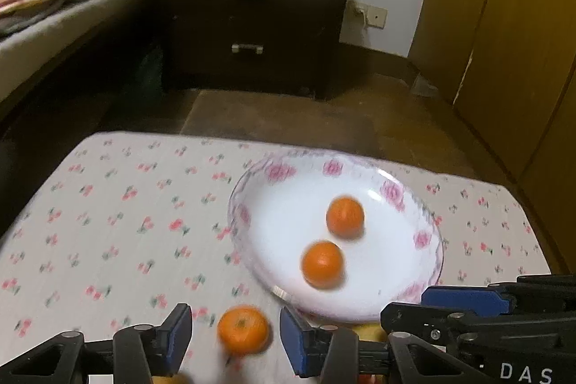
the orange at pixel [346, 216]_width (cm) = 3.3
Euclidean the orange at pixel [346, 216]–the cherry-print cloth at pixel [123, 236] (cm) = 19.1
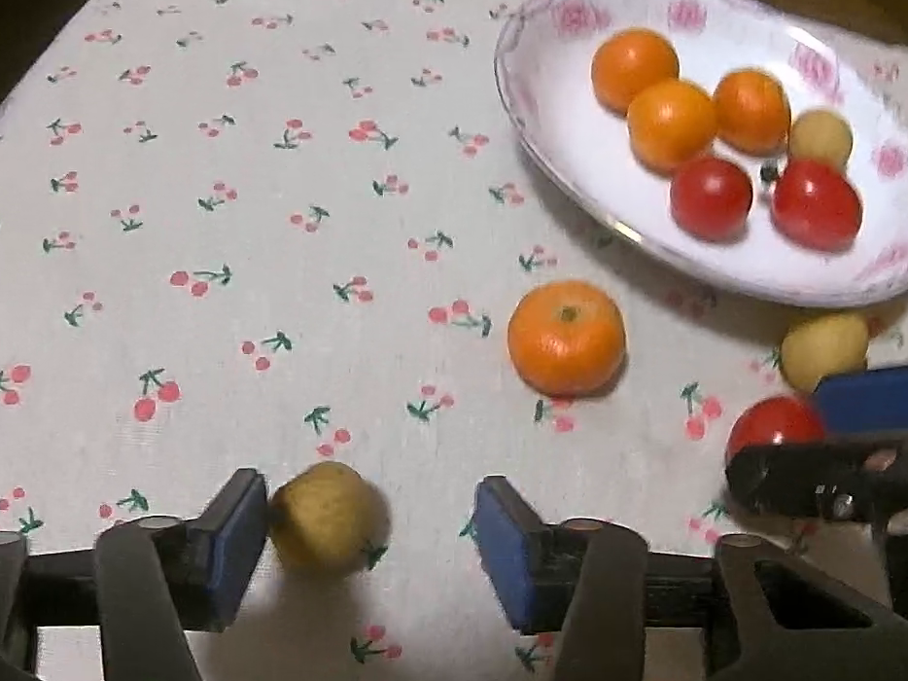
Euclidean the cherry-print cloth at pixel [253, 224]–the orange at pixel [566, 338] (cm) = 11.1
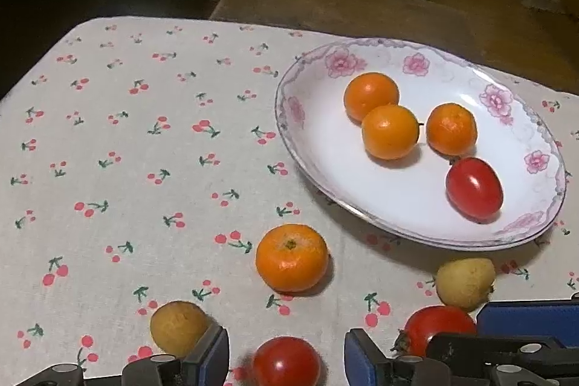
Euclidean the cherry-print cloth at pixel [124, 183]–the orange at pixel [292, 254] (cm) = 10.9
